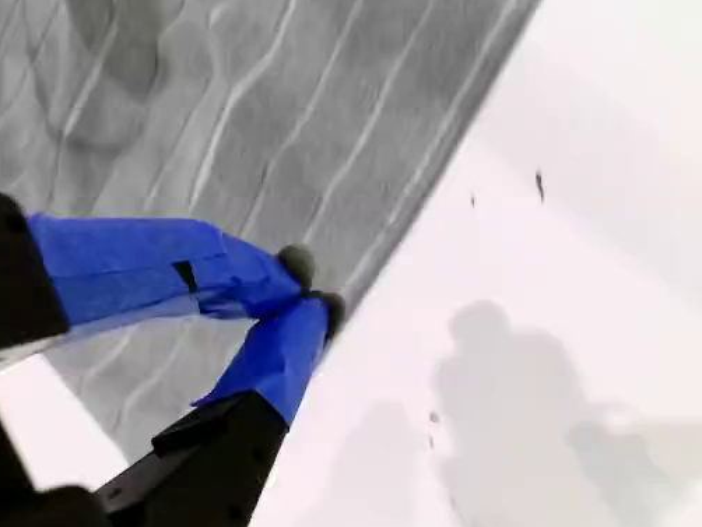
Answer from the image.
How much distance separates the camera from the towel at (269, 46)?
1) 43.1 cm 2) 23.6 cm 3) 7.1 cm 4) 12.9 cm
2) 23.6 cm
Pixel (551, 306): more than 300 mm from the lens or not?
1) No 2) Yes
1) No
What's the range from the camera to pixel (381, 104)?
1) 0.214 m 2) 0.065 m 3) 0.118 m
1) 0.214 m
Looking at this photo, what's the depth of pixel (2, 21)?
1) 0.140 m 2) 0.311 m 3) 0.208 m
2) 0.311 m
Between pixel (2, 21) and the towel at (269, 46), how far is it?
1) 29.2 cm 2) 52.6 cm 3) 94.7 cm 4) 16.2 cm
4) 16.2 cm
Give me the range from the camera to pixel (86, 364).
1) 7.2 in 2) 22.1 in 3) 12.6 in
3) 12.6 in
